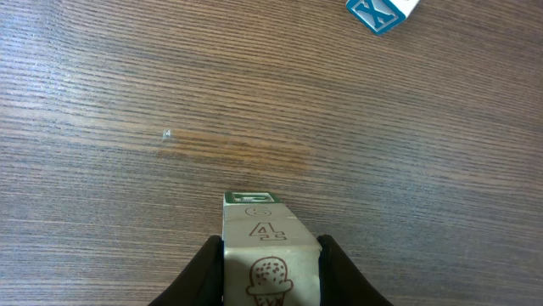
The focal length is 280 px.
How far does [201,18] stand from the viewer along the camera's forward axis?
0.521ft

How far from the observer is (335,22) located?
17.3cm

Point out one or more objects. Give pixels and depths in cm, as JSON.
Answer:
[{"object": "tower", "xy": [265, 263], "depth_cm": 8.2}]

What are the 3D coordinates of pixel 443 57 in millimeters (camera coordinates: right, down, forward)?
(118, -66, 188)

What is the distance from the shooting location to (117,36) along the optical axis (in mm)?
152

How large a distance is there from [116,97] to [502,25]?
10.31 inches

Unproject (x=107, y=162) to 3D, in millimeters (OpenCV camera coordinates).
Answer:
(-94, 5, 156)

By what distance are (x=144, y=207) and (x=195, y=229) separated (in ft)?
0.105

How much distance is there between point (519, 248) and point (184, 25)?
28.9cm

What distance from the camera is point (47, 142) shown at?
0.150 metres

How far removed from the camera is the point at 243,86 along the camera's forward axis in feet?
0.544

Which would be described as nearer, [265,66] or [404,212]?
[265,66]

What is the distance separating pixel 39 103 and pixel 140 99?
0.052 meters

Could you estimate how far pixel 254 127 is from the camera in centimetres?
16.9

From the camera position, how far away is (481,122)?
0.647 feet

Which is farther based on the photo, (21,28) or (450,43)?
(450,43)

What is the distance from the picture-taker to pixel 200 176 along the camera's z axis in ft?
0.543
